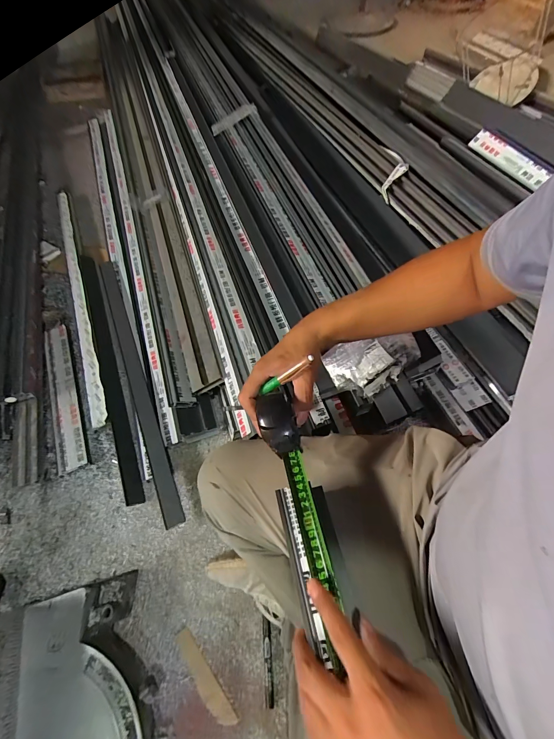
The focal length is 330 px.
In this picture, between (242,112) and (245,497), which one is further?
(242,112)

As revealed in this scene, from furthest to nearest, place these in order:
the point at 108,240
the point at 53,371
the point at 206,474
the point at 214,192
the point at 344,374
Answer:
1. the point at 108,240
2. the point at 214,192
3. the point at 53,371
4. the point at 344,374
5. the point at 206,474

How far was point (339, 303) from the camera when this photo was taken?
0.432 meters

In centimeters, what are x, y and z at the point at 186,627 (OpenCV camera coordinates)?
(-16.8, 47.7, 60.6)

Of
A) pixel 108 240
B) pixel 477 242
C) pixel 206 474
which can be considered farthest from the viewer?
pixel 108 240

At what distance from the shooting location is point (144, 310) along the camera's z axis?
97.4cm

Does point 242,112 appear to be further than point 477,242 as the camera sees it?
Yes

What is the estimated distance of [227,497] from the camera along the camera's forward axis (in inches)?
19.23

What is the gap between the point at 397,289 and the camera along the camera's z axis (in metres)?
0.410

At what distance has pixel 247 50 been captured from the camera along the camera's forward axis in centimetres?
171.2

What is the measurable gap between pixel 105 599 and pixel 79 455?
1.004 ft

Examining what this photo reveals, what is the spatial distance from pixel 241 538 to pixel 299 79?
182.9 centimetres

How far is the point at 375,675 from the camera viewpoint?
0.248 meters

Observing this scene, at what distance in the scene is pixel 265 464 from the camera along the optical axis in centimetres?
47.9

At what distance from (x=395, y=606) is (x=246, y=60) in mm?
2270

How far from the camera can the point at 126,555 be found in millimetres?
672

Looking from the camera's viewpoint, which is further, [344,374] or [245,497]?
[344,374]

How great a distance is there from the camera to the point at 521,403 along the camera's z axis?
22.3cm

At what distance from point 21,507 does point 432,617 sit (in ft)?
2.737

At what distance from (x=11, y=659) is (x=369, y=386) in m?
0.744

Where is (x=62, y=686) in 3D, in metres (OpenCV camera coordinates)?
(-0.335, 0.494, 0.511)

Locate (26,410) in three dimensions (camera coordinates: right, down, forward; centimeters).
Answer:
(-58.8, 9.6, 77.0)

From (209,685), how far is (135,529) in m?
0.306
